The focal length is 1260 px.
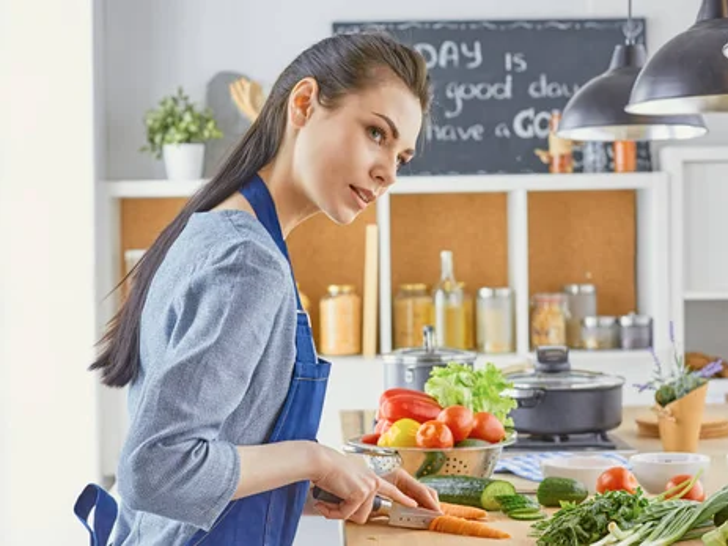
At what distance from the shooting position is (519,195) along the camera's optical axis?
4.97 metres

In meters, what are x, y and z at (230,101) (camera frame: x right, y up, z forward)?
(-0.55, 0.70, 5.17)

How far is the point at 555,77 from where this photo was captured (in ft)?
17.2

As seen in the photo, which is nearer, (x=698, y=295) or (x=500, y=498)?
(x=500, y=498)

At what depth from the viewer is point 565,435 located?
305 centimetres

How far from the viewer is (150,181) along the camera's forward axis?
4.92 metres

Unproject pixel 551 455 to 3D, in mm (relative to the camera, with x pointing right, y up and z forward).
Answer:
(431, -420, 2891)

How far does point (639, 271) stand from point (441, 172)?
951 millimetres

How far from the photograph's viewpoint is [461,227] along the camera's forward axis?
533cm

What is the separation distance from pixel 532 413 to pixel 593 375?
0.71 ft

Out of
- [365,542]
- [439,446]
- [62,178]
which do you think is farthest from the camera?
[62,178]

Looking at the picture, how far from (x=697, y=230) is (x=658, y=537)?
356 cm

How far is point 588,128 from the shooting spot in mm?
3415

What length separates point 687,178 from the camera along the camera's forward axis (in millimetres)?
5096

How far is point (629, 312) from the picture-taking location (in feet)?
17.6

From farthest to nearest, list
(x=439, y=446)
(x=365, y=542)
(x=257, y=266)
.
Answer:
(x=439, y=446) → (x=365, y=542) → (x=257, y=266)

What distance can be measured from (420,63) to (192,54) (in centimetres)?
362

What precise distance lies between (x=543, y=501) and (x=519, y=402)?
78 centimetres

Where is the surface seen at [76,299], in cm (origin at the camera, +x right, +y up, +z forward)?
(-108, -10, 471)

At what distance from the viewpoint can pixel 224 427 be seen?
1507 mm

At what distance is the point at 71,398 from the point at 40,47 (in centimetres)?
130

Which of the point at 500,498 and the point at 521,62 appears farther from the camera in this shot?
the point at 521,62

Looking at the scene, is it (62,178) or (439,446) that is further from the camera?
(62,178)
